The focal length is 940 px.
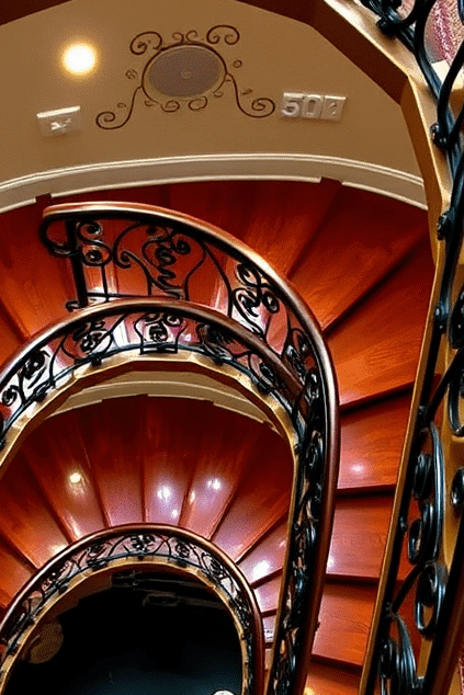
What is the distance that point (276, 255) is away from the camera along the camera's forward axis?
5.65 m

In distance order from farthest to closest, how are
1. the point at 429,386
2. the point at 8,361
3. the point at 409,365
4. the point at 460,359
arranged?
the point at 409,365
the point at 8,361
the point at 429,386
the point at 460,359

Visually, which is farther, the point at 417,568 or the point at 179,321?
the point at 179,321

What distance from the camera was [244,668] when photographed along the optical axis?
689 cm

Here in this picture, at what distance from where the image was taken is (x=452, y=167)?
2310 millimetres

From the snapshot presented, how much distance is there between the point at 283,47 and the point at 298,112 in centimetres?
48

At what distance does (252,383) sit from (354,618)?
140 centimetres

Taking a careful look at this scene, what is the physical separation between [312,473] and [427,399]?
192 cm

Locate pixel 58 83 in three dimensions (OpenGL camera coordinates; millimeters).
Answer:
(-846, 1254, -4701)

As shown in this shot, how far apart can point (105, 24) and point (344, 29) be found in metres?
1.97

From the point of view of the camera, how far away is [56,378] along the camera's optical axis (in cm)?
507

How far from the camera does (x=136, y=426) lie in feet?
23.4

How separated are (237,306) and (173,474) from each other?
2.12 meters

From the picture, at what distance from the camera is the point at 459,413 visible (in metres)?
1.97

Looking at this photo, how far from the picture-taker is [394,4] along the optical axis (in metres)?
2.65

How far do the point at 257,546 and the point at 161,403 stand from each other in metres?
1.30

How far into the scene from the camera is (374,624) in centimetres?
236

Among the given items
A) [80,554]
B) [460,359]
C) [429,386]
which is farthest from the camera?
[80,554]

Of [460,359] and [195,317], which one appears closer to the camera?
[460,359]

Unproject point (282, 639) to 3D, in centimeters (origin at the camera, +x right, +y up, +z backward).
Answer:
(23, -133, -418)

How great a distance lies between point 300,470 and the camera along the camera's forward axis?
14.9ft

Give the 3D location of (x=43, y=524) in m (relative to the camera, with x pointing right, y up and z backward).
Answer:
(-1.38, -1.30, -6.69)

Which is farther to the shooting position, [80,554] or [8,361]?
[80,554]
